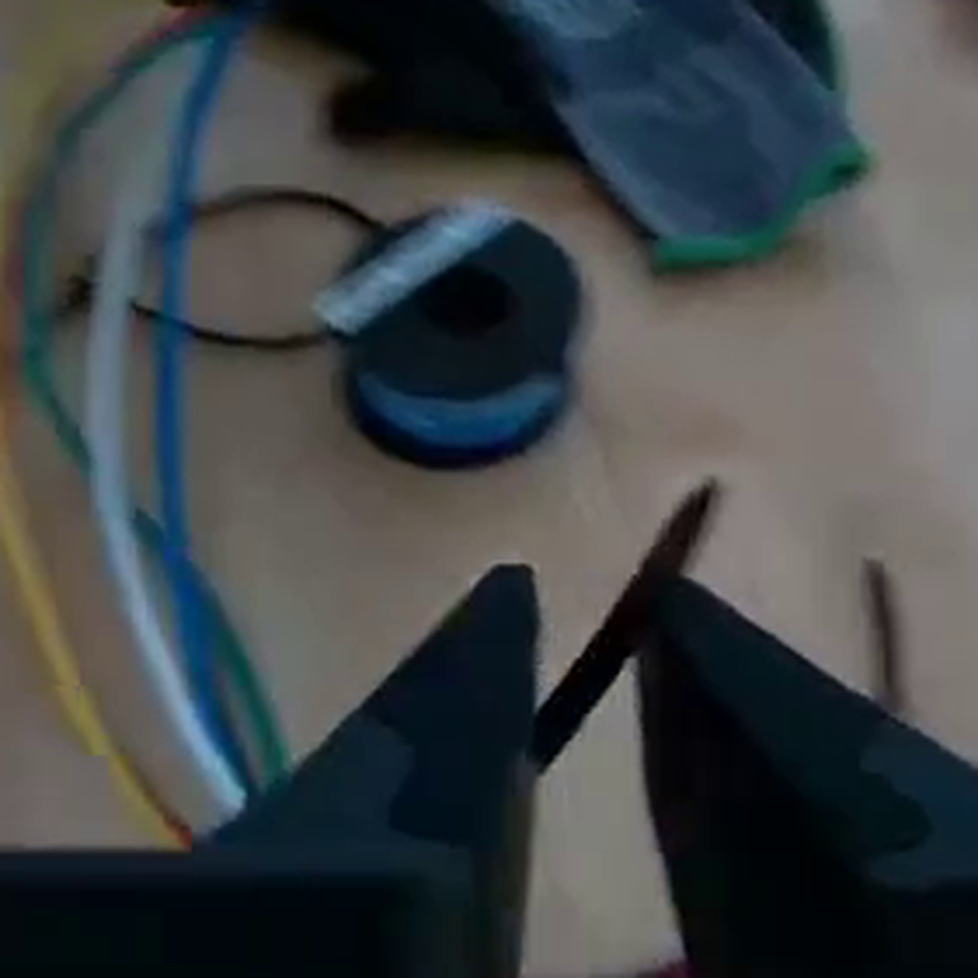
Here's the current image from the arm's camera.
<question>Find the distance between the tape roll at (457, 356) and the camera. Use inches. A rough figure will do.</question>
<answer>12 inches.</answer>
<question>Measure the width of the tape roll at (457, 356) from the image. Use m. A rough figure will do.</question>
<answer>0.07 meters.</answer>
